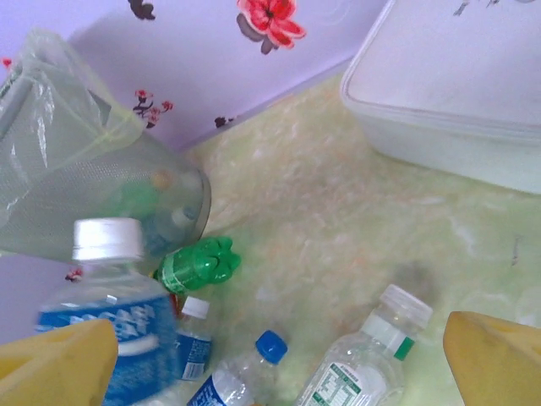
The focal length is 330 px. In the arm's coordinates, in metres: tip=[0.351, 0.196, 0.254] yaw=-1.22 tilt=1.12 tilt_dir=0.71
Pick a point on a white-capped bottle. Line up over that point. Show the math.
White-capped bottle: at (359, 371)
Going straight down, the gripper lands at: (459, 379)
Offset right in the image ≈ -0.059 m
Offset up in the image ≈ 0.007 m
Image right, in the arm's axes = (cos(yaw), sin(yaw)) = (cos(-1.22), sin(-1.22)) = (0.344, -0.939)
Image up, in the arm's axes = (-sin(yaw), cos(yaw)) = (0.939, 0.344)
Move = offset right × image right + offset up × image up = -0.059 × (0.344, -0.939) + 0.007 × (0.939, 0.344) = (-0.014, 0.058) m
Target = tip + move = (0.351, 0.196) + (-0.014, 0.058) = (0.337, 0.254) m
Length of the move = √((-0.014)² + 0.058²) = 0.060 m
Lined up to begin with (within 0.02 m)? 0.060 ≥ 0.02, so no
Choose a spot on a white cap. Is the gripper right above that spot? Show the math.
White cap: at (102, 238)
Going straight down, the gripper lands at: (459, 379)
Offset right in the image ≈ -0.104 m
Offset up in the image ≈ 0.058 m
Image right, in the arm's axes = (cos(yaw), sin(yaw)) = (cos(-1.22), sin(-1.22)) = (0.344, -0.939)
Image up, in the arm's axes = (-sin(yaw), cos(yaw)) = (0.939, 0.344)
Move = offset right × image right + offset up × image up = -0.104 × (0.344, -0.939) + 0.058 × (0.939, 0.344) = (0.019, 0.118) m
Target = tip + move = (0.351, 0.196) + (0.019, 0.118) = (0.370, 0.314) m
Length of the move = √(0.019² + 0.118²) = 0.120 m
Lined up (within 0.02 m)? 0.120 ≥ 0.02, so no
